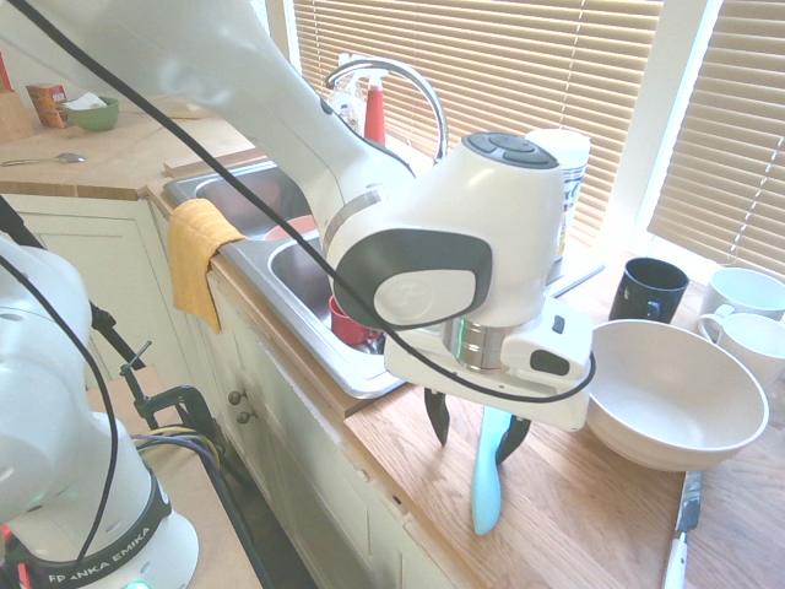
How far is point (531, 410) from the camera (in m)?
0.444
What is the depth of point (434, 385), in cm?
48.1
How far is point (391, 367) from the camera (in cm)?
49.2
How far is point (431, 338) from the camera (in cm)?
44.6
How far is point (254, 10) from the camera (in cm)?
28.1
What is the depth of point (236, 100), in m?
0.327
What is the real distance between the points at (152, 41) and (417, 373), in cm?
35.3
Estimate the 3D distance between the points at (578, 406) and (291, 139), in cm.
31.9
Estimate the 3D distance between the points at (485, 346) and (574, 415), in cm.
11.2
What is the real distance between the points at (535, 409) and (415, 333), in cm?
12.9
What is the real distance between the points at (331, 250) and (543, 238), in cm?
14.7
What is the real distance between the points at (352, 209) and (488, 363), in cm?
17.1
